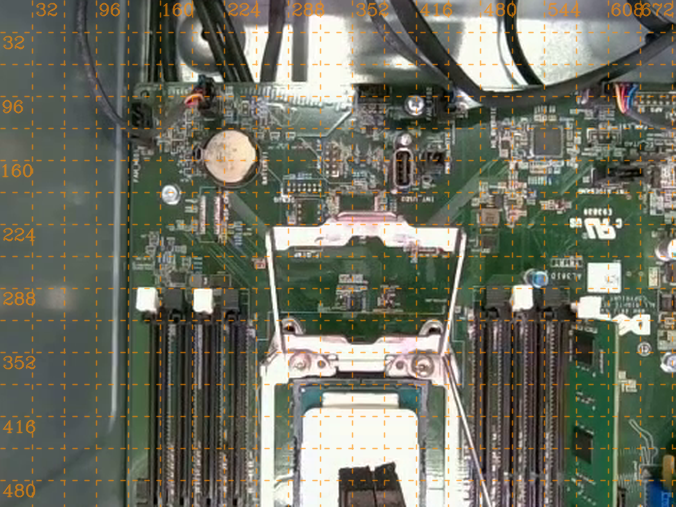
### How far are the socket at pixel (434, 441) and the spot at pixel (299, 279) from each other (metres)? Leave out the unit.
0.080

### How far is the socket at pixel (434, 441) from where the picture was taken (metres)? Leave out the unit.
0.216

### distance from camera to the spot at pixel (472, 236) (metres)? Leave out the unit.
0.221

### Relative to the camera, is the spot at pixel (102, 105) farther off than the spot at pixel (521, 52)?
no

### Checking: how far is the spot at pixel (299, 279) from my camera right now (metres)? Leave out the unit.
0.221

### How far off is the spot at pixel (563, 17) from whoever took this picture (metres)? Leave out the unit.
0.236

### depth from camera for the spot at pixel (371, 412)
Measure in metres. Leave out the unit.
0.210

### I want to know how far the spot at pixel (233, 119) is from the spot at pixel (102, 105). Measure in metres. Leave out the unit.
0.050

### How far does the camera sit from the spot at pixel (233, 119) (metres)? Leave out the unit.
0.223

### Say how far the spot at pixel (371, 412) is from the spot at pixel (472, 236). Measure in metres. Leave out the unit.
0.078

